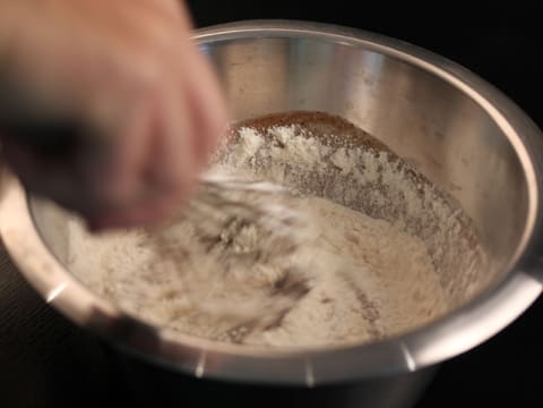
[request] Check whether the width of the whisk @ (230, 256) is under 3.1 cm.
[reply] No.
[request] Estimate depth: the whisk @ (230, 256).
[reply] About 43.9 cm.
